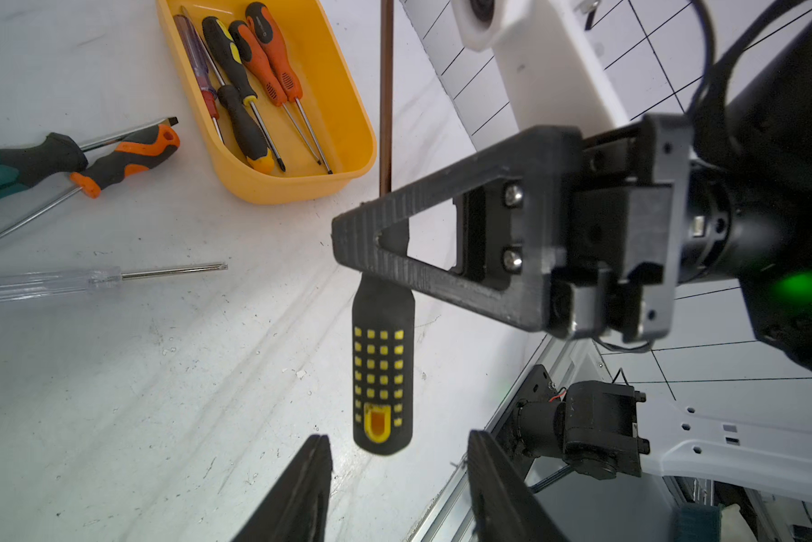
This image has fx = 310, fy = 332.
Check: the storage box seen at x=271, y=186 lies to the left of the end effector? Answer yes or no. Yes
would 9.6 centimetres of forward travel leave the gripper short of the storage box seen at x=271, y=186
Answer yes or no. Yes
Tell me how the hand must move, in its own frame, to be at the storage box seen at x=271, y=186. 10.2 centimetres to the left, 3.0 centimetres up, 20.1 centimetres forward
